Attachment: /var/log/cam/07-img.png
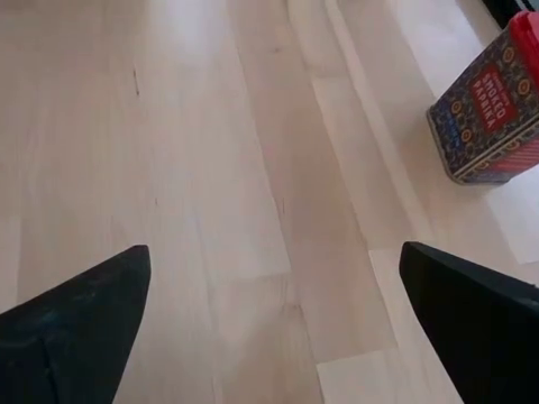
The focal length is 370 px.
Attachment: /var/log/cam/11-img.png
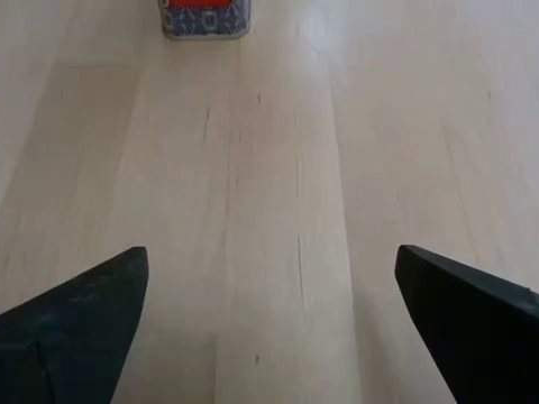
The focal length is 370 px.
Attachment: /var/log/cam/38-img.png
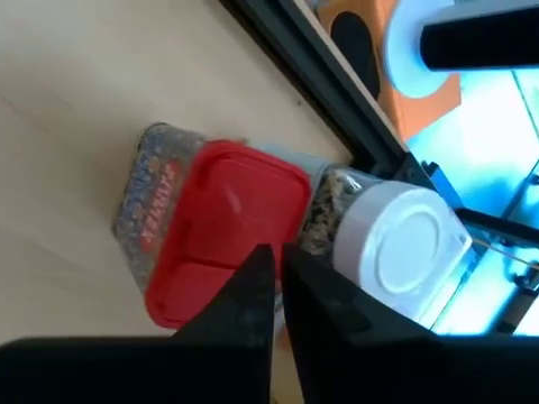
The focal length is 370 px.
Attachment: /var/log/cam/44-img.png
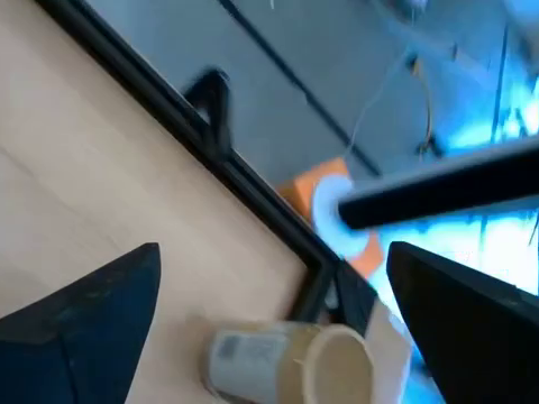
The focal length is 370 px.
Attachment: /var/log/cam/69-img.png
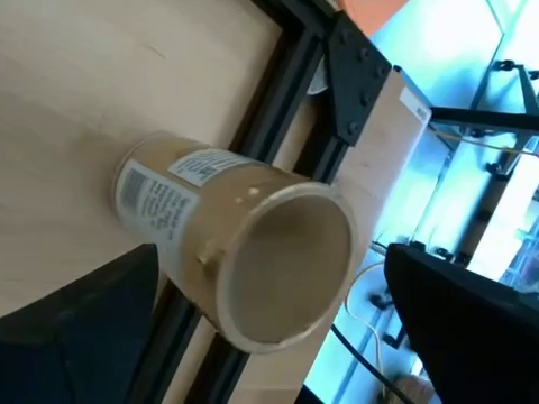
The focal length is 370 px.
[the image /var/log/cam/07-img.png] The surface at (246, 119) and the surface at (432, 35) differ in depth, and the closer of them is the surface at (246, 119).
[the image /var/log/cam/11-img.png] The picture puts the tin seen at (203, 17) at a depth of 0.183 m.
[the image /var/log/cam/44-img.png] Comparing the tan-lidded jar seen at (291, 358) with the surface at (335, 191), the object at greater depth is the surface at (335, 191).
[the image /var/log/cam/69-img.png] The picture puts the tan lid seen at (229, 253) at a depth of 0.099 m.
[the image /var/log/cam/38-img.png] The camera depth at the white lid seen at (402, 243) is 0.129 m.
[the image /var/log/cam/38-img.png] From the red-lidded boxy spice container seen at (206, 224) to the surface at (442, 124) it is 1.944 m.
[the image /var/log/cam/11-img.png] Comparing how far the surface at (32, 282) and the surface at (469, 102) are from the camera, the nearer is the surface at (32, 282).
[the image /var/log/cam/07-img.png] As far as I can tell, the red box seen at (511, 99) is 0.210 m from the camera.
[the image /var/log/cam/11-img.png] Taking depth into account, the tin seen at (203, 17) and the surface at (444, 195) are 0.141 m apart.
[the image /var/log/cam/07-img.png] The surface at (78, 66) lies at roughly 0.233 m from the camera.
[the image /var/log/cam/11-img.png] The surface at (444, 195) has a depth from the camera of 0.153 m.
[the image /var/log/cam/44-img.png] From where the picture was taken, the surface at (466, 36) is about 3.423 m away.
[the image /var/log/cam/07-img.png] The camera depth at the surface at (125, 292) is 0.086 m.
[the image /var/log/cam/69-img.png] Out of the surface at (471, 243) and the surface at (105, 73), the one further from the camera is the surface at (471, 243).
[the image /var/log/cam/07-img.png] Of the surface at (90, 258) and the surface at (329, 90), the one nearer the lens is the surface at (90, 258).
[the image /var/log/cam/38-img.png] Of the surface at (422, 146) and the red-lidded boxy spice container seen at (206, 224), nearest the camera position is the red-lidded boxy spice container seen at (206, 224).
